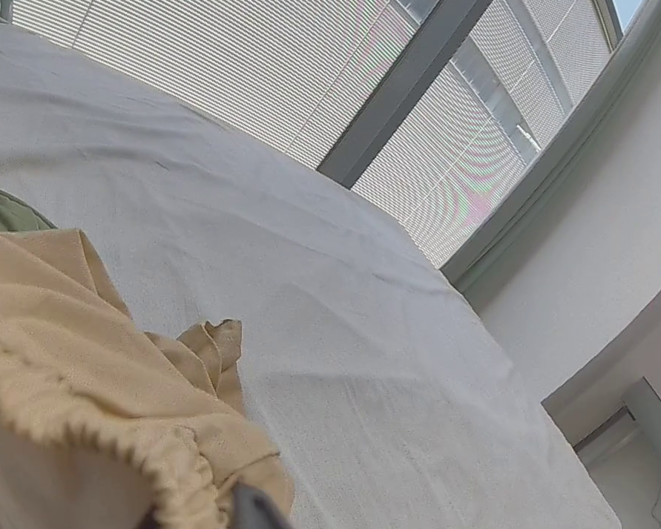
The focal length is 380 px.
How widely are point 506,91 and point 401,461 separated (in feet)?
5.829

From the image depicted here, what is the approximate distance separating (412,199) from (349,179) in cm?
40.2

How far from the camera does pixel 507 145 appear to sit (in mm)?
1894

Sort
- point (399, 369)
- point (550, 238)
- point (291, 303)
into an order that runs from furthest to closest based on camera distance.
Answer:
point (550, 238), point (399, 369), point (291, 303)

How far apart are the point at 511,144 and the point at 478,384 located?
1531 millimetres

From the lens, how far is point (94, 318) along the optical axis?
0.123 meters

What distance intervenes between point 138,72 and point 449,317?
1.117 metres

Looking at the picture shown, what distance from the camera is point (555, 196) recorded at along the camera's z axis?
2046 millimetres

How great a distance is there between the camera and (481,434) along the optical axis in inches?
22.85

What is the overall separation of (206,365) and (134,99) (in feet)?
2.431

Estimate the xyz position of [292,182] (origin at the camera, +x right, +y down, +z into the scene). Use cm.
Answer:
(-9.4, -21.4, 100.6)

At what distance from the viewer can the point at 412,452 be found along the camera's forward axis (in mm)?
412

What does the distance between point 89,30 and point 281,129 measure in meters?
0.745

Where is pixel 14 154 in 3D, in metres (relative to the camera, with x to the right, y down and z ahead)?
(-0.309, -0.121, 0.293)

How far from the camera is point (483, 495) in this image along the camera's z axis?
0.450 meters

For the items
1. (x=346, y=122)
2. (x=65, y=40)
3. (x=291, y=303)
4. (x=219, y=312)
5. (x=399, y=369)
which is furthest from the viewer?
(x=346, y=122)

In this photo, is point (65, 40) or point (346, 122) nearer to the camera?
point (65, 40)

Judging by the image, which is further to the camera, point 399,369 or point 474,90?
point 474,90

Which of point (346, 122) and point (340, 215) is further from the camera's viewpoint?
point (346, 122)

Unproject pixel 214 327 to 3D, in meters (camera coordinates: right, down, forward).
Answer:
(-0.080, 0.044, 0.260)

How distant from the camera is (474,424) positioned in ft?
1.936

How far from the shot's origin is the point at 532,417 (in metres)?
0.898

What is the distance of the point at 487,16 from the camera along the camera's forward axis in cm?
139.8
